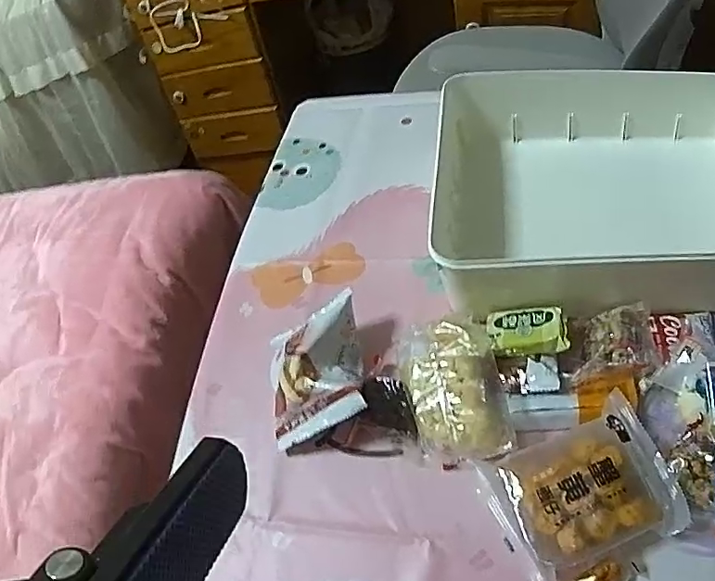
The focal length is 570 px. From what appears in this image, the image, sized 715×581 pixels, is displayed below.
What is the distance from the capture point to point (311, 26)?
5.252 ft

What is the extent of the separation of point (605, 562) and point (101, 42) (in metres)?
1.59

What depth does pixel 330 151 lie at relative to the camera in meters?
0.64

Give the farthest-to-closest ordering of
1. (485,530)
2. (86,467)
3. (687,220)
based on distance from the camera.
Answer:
(86,467) → (687,220) → (485,530)

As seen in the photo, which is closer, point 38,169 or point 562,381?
point 562,381

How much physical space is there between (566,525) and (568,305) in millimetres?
175

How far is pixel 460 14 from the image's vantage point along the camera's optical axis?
1188mm

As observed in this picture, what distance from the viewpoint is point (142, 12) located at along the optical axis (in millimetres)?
1273

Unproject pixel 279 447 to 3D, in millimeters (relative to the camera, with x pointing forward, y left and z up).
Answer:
(431, 63, -120)

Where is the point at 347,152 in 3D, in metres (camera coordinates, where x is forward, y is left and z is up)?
(0.635, 0.014, 0.155)

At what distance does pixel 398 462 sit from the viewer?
407 millimetres

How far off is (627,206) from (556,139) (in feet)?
0.38

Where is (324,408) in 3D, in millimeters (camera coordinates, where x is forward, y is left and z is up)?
(402, 25, -83)

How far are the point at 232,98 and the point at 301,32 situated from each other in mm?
293

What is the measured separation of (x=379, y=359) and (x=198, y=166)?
1.47 m

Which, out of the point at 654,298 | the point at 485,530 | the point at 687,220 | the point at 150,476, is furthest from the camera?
the point at 150,476

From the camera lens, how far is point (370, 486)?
401mm

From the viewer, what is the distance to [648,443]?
33.3 cm

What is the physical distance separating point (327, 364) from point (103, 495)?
40.1 cm

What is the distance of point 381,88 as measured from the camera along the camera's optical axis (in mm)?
1723

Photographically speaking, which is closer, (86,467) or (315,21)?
(86,467)

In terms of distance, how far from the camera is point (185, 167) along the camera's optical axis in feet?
5.76
